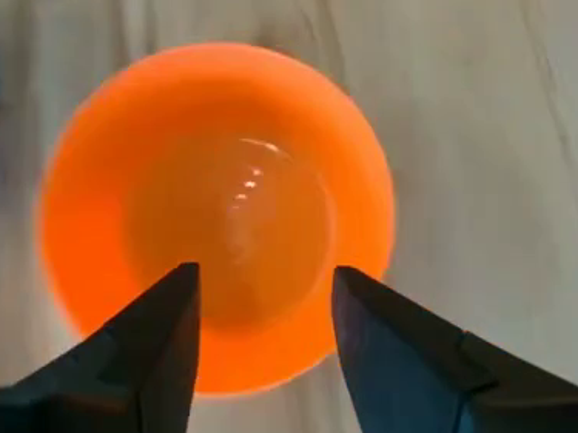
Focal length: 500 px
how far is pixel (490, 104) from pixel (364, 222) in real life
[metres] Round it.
0.08 m
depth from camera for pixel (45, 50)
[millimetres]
223 mm
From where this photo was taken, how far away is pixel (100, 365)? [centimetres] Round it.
6 cm
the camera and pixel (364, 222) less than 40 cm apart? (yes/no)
yes
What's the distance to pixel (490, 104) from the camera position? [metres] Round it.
0.22 m
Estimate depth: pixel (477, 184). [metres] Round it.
0.21 m
